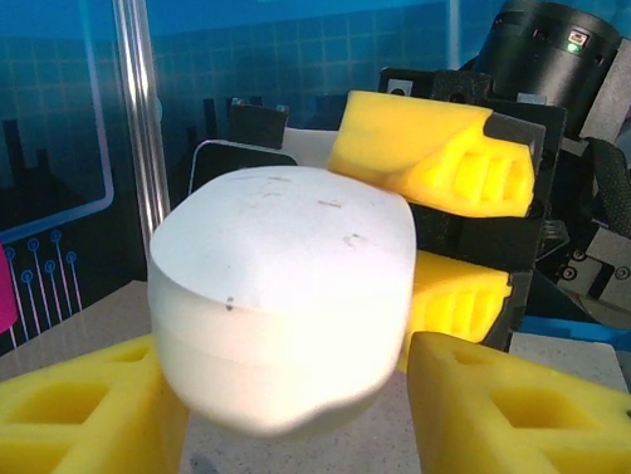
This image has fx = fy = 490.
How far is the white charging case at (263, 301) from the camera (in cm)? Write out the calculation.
True span ≈ 3.4 cm
Opposite edges: (150, 301), (409, 301)
Span in pixels = 409 - 150 = 259 px
Depth = focal length · true span / span in pixels = 490 · 3.4 / 259 = 6.4 cm
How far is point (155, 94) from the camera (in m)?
0.82
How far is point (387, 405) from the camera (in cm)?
48.1
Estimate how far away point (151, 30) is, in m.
0.81
